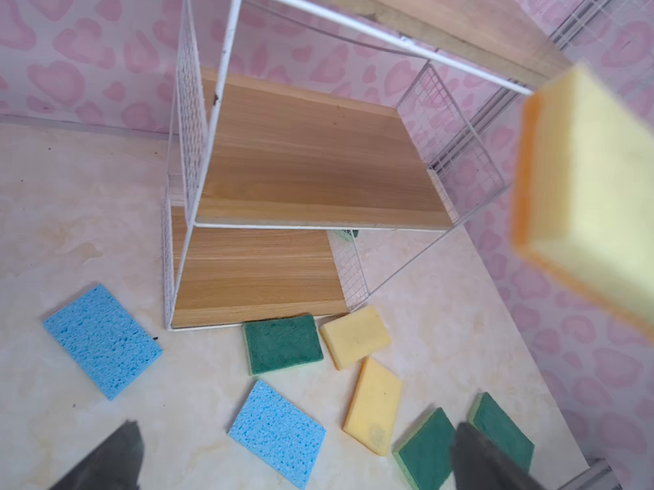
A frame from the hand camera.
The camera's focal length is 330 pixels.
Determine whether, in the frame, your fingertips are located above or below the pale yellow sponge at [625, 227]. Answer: In the frame, the fingertips are below the pale yellow sponge at [625, 227].
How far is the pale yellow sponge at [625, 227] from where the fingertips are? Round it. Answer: The Euclidean distance from the gripper fingertips to the pale yellow sponge at [625, 227] is 5 in.
